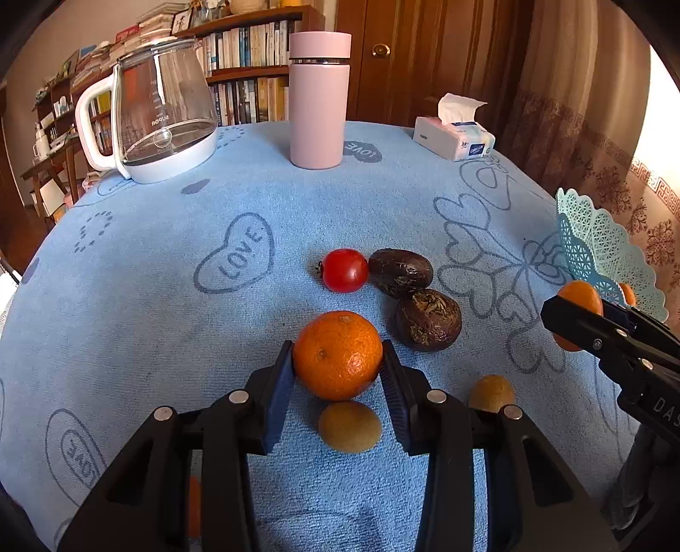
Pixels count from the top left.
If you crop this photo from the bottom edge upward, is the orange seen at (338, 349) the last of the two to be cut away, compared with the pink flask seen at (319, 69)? no
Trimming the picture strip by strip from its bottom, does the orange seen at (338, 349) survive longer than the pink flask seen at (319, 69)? no
